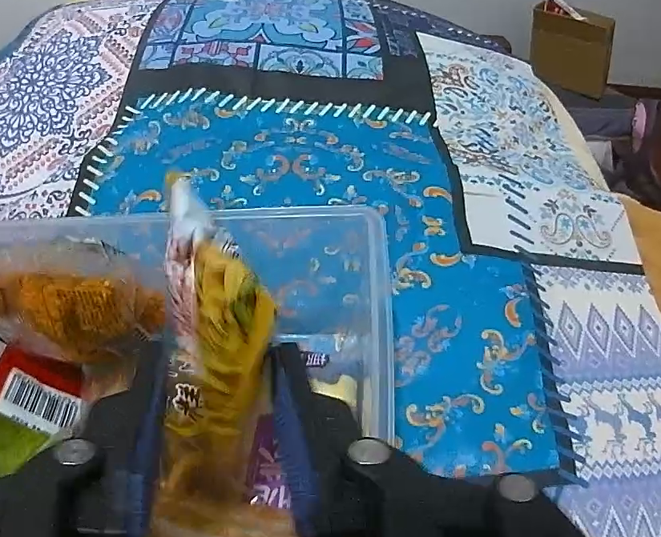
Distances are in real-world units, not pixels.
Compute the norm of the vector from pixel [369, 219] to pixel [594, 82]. 110.8 centimetres
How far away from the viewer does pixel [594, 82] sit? 98.3 centimetres
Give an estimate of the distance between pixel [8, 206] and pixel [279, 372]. 27.4 centimetres
